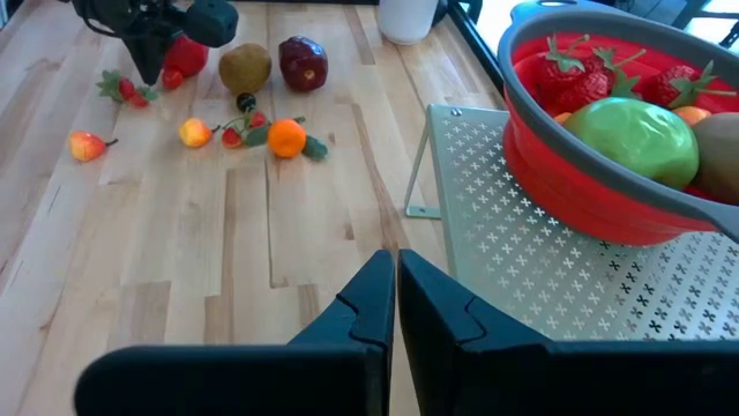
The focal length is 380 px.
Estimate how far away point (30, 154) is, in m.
0.407
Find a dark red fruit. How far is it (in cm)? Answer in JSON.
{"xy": [304, 59], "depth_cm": 48.6}
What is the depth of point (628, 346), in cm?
3.5
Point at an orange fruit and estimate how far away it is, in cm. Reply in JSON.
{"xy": [285, 134], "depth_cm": 42.5}
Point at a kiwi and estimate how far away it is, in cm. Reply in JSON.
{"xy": [245, 65], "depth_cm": 47.7}
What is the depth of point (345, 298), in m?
0.075
